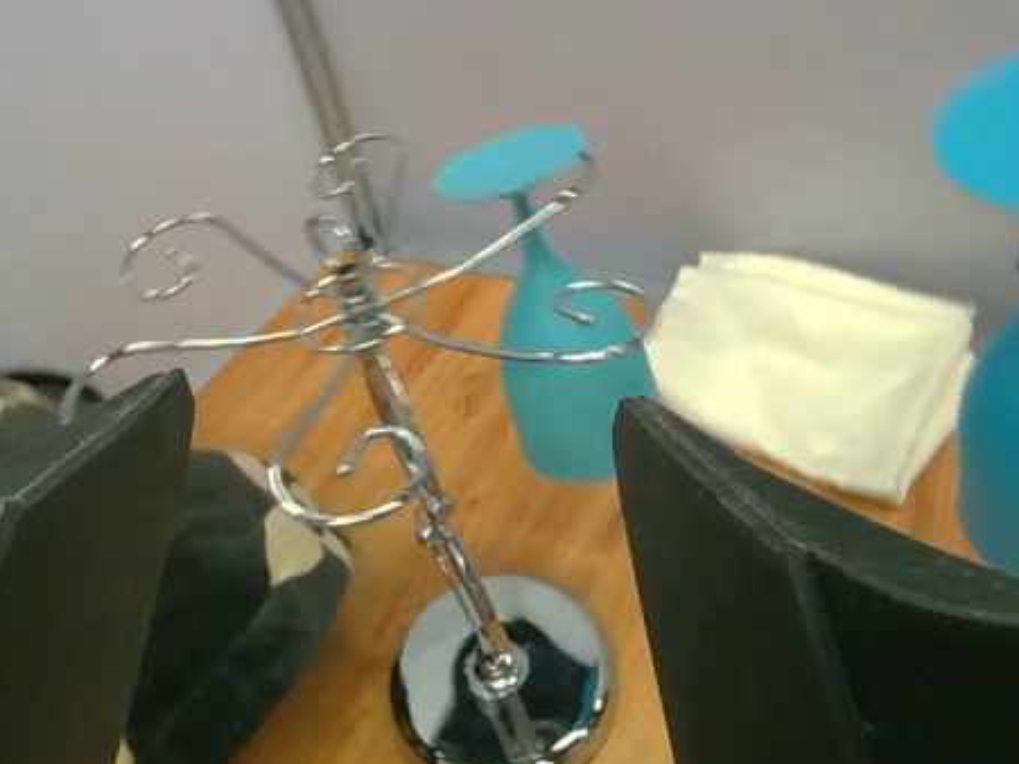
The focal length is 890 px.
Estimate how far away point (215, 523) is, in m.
0.50
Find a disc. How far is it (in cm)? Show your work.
Pixel: (509, 740)
Edge pixels: (392, 689), (608, 689)
Span in pixels = 608 - 392 = 216 px
Physical span ≈ 13.7 cm
Depth = focal length × physical span / span in pixels = 890 × 13.7 / 216 = 56.4 cm
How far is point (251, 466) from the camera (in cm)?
57.1
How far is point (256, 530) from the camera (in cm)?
51.4
